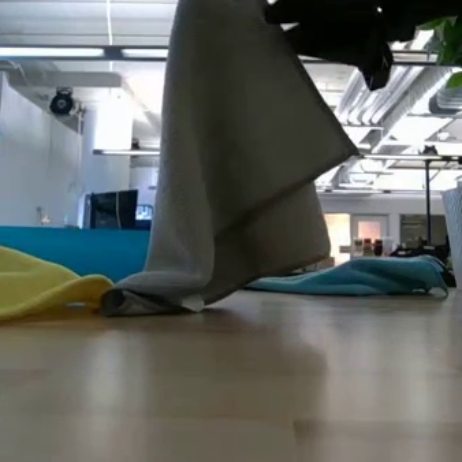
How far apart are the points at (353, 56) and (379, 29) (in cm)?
2.9
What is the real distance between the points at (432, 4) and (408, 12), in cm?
1.8
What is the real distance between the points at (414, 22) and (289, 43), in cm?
9.2
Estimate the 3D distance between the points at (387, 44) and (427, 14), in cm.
6.1
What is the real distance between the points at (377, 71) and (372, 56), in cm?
3.0
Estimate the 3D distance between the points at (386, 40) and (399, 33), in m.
0.045
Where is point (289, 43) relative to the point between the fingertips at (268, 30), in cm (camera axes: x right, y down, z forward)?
1.6, 0.5, 1.1
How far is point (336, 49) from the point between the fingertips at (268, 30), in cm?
5.4
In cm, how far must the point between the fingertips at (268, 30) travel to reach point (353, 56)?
6.9
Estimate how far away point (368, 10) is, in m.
0.293
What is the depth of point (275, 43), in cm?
34.4
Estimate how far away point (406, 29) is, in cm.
32.6
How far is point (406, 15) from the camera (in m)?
0.310
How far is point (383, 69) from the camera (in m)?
0.371
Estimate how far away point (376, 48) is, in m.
0.383
